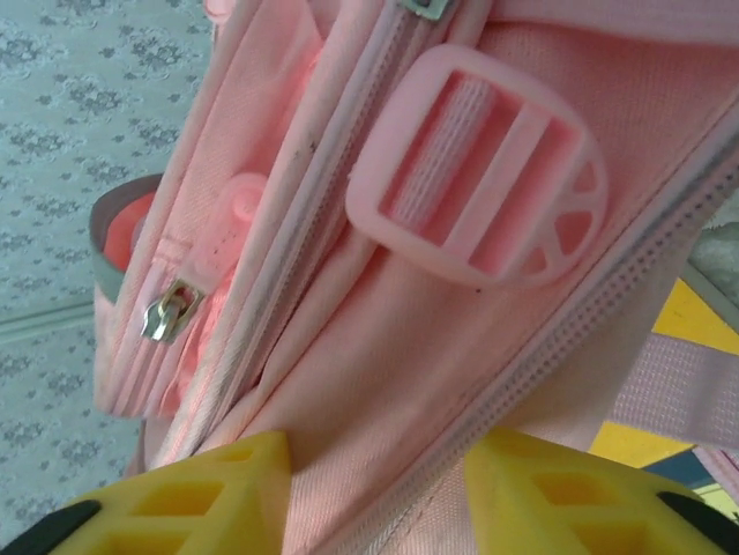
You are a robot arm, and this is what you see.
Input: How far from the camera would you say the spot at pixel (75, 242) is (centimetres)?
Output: 66.6 centimetres
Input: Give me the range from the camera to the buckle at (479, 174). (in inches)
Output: 2.8 inches
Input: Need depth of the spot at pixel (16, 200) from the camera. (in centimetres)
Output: 56.0 centimetres
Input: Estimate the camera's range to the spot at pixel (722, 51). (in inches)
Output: 2.5 inches
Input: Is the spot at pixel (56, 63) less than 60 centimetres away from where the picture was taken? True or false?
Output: True
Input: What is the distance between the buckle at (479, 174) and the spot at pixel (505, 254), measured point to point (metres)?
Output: 0.013 metres
